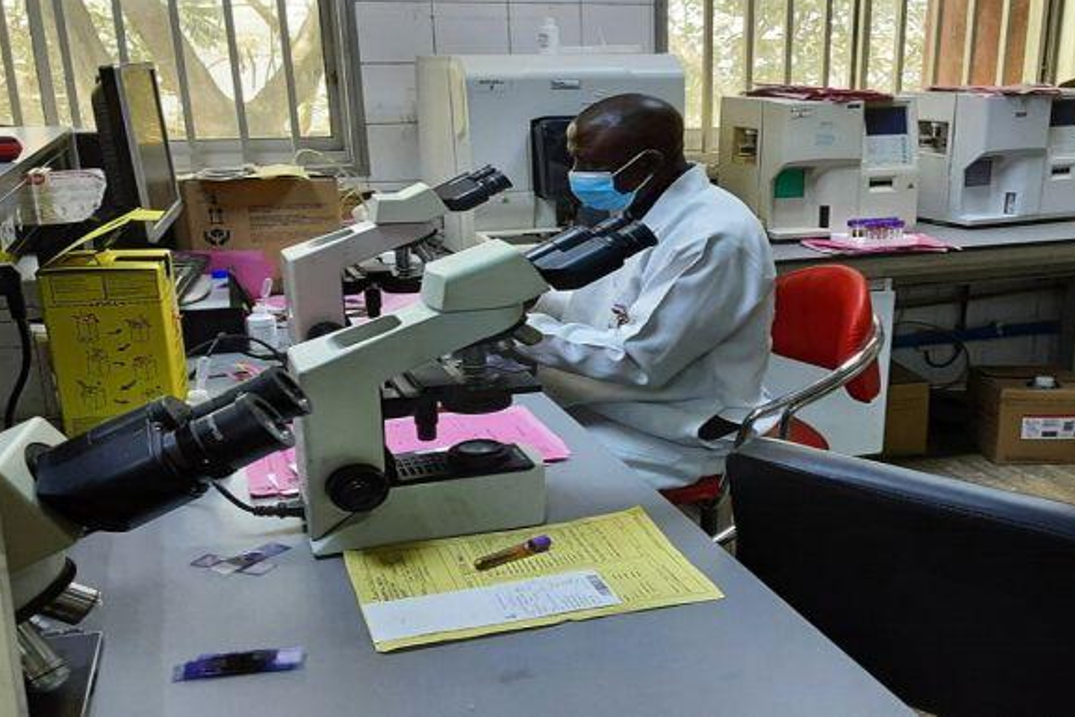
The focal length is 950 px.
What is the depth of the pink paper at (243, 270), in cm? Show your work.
Edges: (215, 249), (276, 290)
Physical size ≈ 18.0 cm
Apparent size = √((276 − 215)² + (290 − 249)²) = 73 px
Depth = focal length × physical size / apparent size = 950 × 18.0 / 73 = 234.2 cm
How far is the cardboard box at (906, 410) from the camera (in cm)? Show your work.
Edges: (898, 363), (889, 459)
Physical size ≈ 32.5 cm
Apparent size = √((898 − 889)² + (459 − 363)²) = 96 px
Depth = focal length × physical size / apparent size = 950 × 32.5 / 96 = 321.6 cm
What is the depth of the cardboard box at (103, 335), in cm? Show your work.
Edges: (97, 227), (132, 410)
Physical size ≈ 27.3 cm
Apparent size = √((132 − 97)² + (410 − 227)²) = 186 px
Depth = focal length × physical size / apparent size = 950 × 27.3 / 186 = 139.4 cm
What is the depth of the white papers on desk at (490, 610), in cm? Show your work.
Edges: (368, 628), (611, 589)
Physical size ≈ 25.1 cm
Apparent size = √((611 − 368)² + (628 − 589)²) = 246 px
Depth = focal length × physical size / apparent size = 950 × 25.1 / 246 = 96.9 cm
